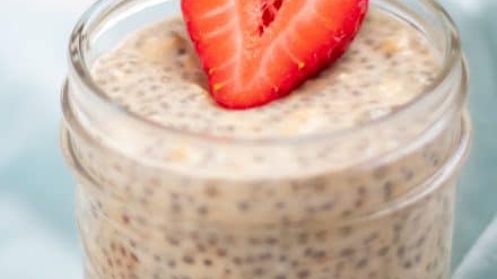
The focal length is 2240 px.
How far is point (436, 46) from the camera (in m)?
0.404
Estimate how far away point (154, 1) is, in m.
0.428
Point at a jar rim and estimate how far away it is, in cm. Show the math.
Position in the image: (254, 144)
Edge pixels: (68, 55), (464, 76)
Span in the image = sqrt((464 - 68)^2 + (76 - 55)^2) = 397 px
Physical span: about 7.1 cm
Distance from the camera = focal length * physical span / span in the image = 2240 * 7.1 / 397 = 40.1 cm
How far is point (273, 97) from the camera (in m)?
0.390
